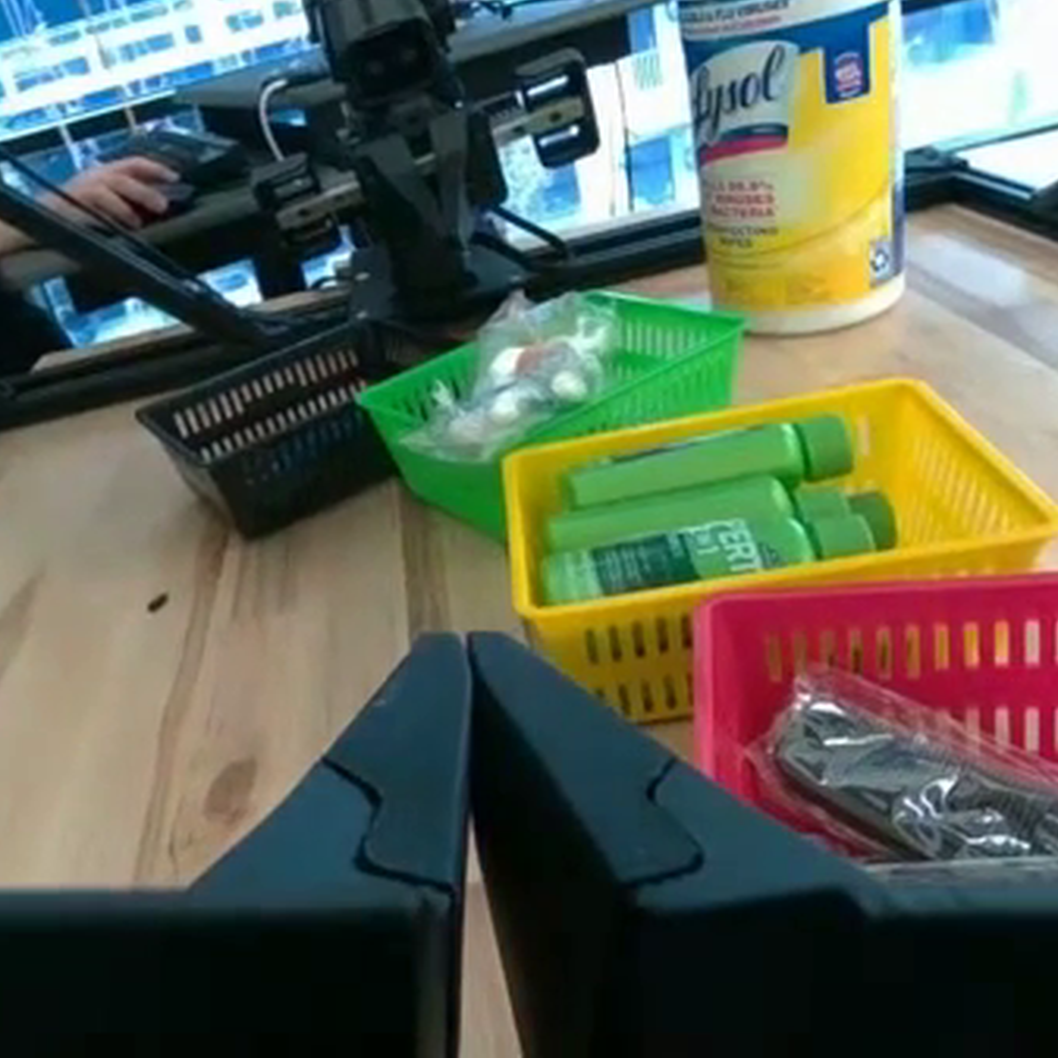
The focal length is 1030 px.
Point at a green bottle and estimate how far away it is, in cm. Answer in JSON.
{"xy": [720, 550], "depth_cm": 31.3}
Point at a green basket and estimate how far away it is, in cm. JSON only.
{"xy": [670, 372], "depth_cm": 44.2}
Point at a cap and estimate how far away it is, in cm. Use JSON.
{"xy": [824, 431], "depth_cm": 35.4}
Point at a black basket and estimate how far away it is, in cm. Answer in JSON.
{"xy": [287, 434], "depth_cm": 50.4}
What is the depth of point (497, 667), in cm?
9.4
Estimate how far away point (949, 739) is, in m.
0.25
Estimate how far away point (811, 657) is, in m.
0.28
